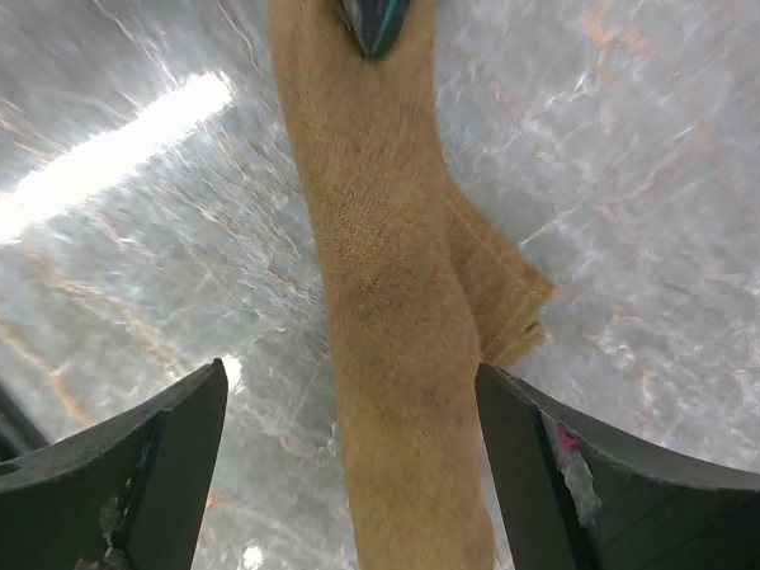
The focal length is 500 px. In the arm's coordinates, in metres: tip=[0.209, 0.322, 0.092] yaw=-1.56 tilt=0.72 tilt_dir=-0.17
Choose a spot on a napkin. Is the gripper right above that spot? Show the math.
Napkin: at (391, 318)
Where the gripper would land: (332, 338)
Offset right in the image ≈ 0.021 m
Offset up in the image ≈ 0.010 m
Image right, in the arm's axes = (cos(yaw), sin(yaw)) = (cos(-1.56), sin(-1.56)) = (0.011, -1.000)
Image up, in the arm's axes = (-sin(yaw), cos(yaw)) = (1.000, 0.011)
Move = offset right · image right + offset up · image up = 0.021 · (0.011, -1.000) + 0.010 · (1.000, 0.011) = (0.010, -0.021) m
Target = tip + move = (0.209, 0.322) + (0.010, -0.021) = (0.219, 0.301) m
Length of the move = √(0.010² + (-0.021)²) = 0.023 m
Lined up (within 0.02 m)? 0.023 ≥ 0.02, so no
